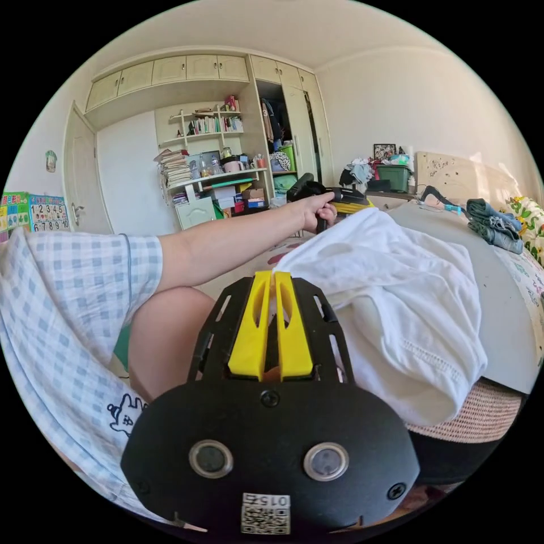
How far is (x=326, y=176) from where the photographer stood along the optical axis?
8.178 feet

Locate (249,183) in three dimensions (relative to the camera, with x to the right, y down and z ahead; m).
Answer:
(-0.324, -1.440, 2.266)

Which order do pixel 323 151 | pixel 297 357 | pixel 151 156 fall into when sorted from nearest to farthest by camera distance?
pixel 297 357 → pixel 151 156 → pixel 323 151

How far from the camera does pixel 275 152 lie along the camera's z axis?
6.737 ft

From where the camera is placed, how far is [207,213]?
6.247 feet

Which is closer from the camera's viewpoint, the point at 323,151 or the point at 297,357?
the point at 297,357

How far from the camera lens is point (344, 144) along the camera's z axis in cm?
209.5

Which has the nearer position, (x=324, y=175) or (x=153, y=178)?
(x=153, y=178)

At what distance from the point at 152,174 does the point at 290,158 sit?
215.7cm

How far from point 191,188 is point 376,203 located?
2368mm

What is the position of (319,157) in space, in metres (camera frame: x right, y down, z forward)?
(0.856, -2.054, 2.277)

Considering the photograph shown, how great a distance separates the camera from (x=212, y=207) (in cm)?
191.3

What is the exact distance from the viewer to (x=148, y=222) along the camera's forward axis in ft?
6.417

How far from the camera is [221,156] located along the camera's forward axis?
1.999 m

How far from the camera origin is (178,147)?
1.727 m

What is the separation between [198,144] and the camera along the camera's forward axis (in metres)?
1.822

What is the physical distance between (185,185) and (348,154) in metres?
2.674

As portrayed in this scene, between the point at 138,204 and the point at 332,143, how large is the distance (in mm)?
3443

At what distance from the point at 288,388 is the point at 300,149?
9.642 feet

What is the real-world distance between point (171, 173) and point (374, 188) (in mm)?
2652

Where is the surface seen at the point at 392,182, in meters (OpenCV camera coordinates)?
(1.668, -1.255, 1.575)

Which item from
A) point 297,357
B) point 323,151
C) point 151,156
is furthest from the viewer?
point 323,151
